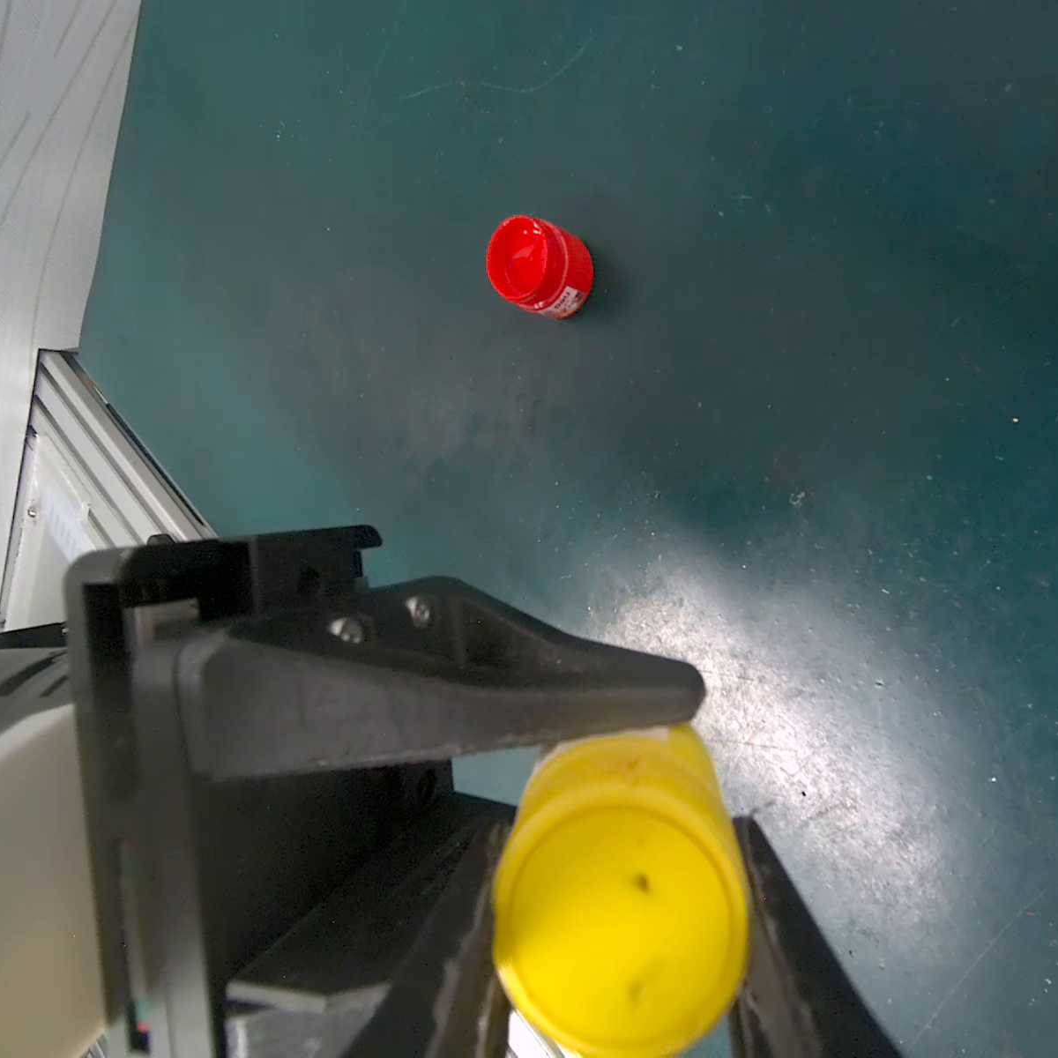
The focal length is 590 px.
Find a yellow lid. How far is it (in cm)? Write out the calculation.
Position in the image: (618, 914)
Edge pixels: (496, 922), (747, 922)
Span in the image = 747 - 496 = 251 px
True span ≈ 3.2 cm
Depth = focal length × true span / span in the image = 590 × 3.2 / 251 = 7.5 cm
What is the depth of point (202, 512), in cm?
42.4
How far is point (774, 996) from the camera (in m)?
0.069
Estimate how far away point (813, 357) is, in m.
0.218
